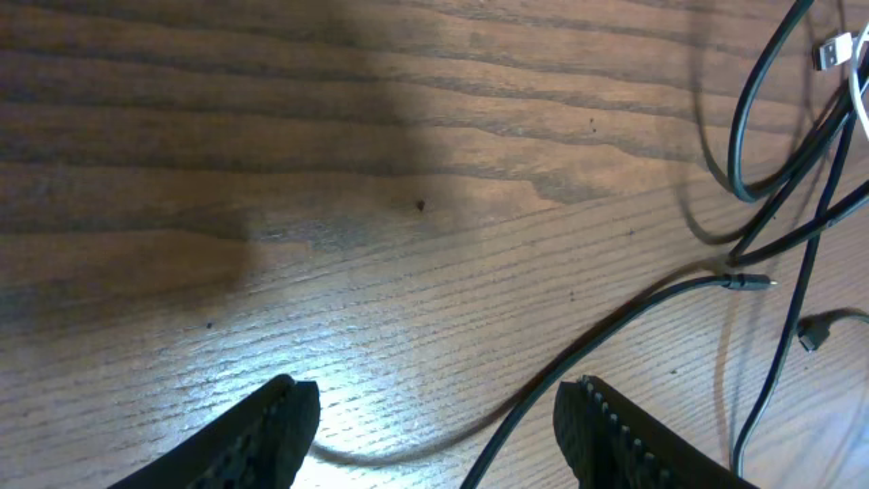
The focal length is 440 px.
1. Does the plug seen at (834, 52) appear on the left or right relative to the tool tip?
It's right for the plug seen at (834, 52).
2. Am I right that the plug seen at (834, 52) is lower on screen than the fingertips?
No.
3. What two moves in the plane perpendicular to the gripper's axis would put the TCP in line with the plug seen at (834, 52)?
The gripper should go 213mm to the right and 62mm up.
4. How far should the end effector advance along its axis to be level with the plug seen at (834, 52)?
About 186mm.
